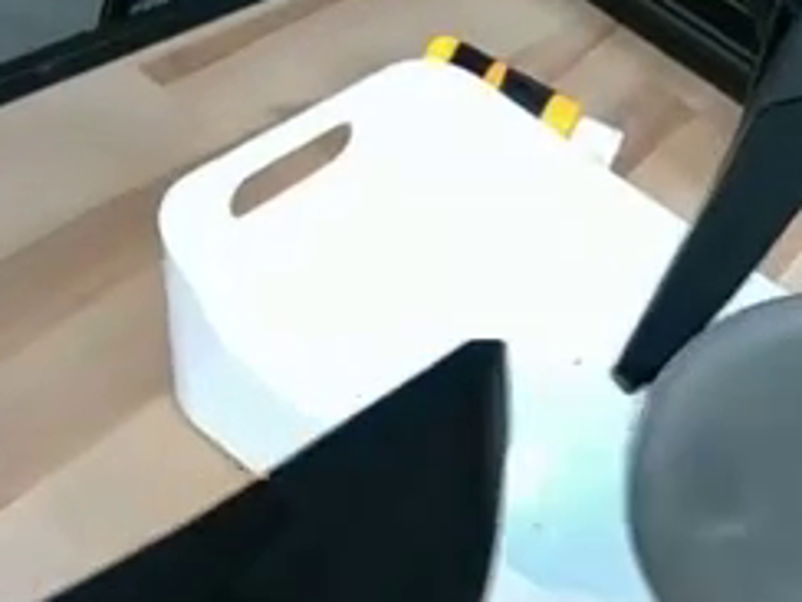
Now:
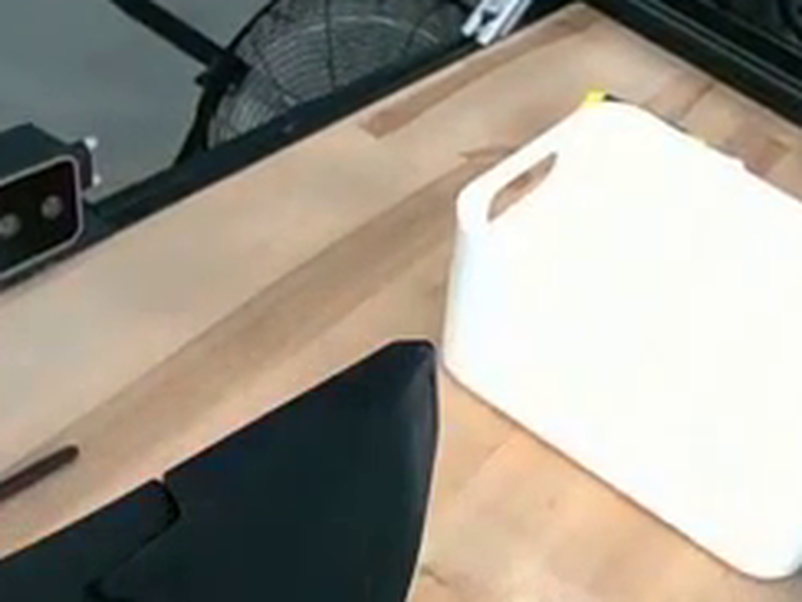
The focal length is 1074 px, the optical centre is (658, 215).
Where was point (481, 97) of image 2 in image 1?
[313, 36]
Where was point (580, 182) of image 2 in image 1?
[376, 164]
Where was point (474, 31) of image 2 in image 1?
out of view
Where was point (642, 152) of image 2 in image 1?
[465, 127]
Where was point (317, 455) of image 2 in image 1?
on the gripper
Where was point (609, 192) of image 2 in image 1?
[427, 174]
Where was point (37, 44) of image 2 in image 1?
out of view
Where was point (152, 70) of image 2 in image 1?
out of view
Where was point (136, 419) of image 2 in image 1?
out of view
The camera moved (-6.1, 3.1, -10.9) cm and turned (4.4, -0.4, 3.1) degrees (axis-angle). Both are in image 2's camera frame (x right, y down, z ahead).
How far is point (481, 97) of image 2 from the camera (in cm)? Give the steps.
Same point in image 1: (313, 36)
Lens distortion: small
Without the rotation = (313, 36) rotated by (-4.4, 0.4, -3.1) degrees = (317, 139)
Parallax in x = 317 - 481 = -164 px
Pixels from centre = 317 - 658 = -341 px
Depth = (focal length · move right - pixels from centre · move ahead) / parallax = (1074 · (-6.1) - (-341) · (-10.9)) / (-164) = (-6551.4 - 3716.9) / (-164) = -10268.3 / (-164) = 62.6 cm
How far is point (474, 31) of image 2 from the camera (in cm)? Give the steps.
Same point in image 1: out of view, so can't triangulate
Depth ≈ 67.6 cm
